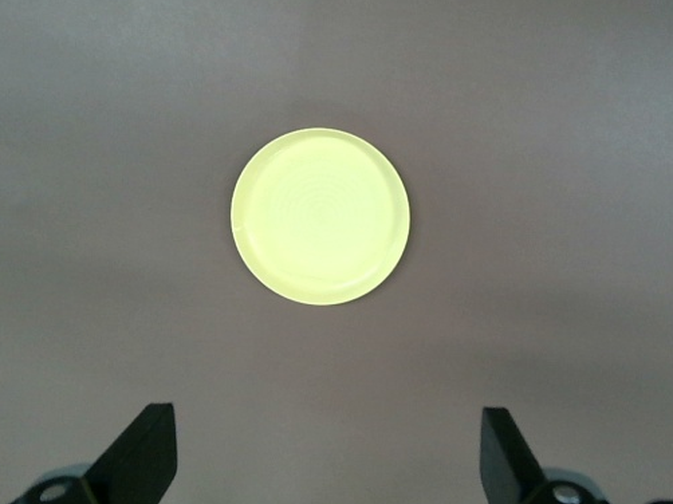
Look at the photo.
The gripper must shift which way to line up with the yellow plate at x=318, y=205, left or right?
left

Given the gripper's current pointing direction, how far ahead of the fingertips is the yellow plate?
0.392 m

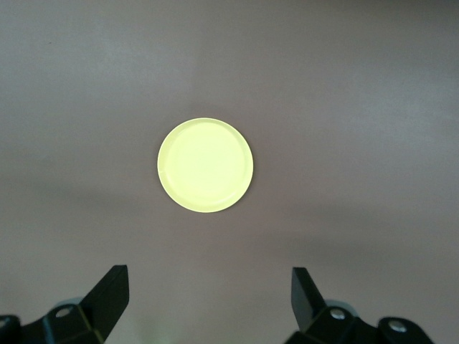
The gripper must shift which way to line up with the yellow plate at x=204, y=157, left or right?
left

Given the gripper's current pointing direction, how far ahead of the fingertips is the yellow plate?
0.392 m

